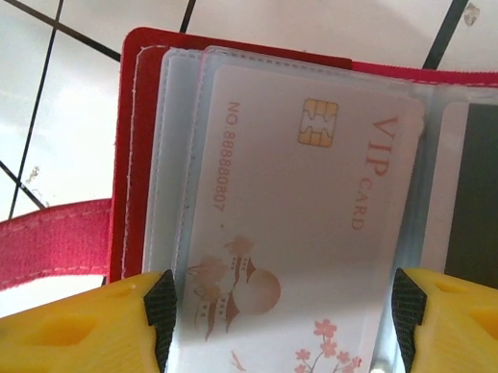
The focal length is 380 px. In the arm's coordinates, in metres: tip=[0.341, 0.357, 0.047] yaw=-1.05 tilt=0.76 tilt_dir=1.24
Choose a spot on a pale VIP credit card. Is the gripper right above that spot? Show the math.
Pale VIP credit card: pixel (285, 205)
Going straight down, the gripper lands at: (283, 290)
Offset right in the picture ≈ 0.003 m
Offset up in the picture ≈ 0.020 m
Picture right, in the arm's axes = (cos(yaw), sin(yaw)) = (cos(-1.05), sin(-1.05)) = (0.498, -0.867)
Picture up, in the arm's axes = (-sin(yaw), cos(yaw)) = (0.867, 0.498)
Move = offset right * picture right + offset up * picture up = 0.003 * (0.498, -0.867) + 0.020 * (0.867, 0.498) = (0.019, 0.007) m
New position = tip + move = (0.341, 0.357) + (0.019, 0.007) = (0.360, 0.364) m
Length of the move = sqrt(0.019^2 + 0.007^2) = 0.02025 m
Lined up (within 0.02 m)? 0.02025 >= 0.02, so no
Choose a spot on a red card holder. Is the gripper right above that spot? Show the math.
Red card holder: pixel (129, 157)
Going straight down, the gripper lands at: (283, 290)
Offset right in the picture ≈ -0.026 m
Offset up in the picture ≈ 0.032 m
Picture right, in the arm's axes = (cos(yaw), sin(yaw)) = (cos(-1.05), sin(-1.05)) = (0.498, -0.867)
Picture up, in the arm's axes = (-sin(yaw), cos(yaw)) = (0.867, 0.498)
Move = offset right * picture right + offset up * picture up = -0.026 * (0.498, -0.867) + 0.032 * (0.867, 0.498) = (0.015, 0.038) m
New position = tip + move = (0.341, 0.357) + (0.015, 0.038) = (0.356, 0.395) m
Length of the move = sqrt(0.015^2 + 0.038^2) = 0.041 m
Lined up (within 0.02 m)? 0.041 >= 0.02, so no
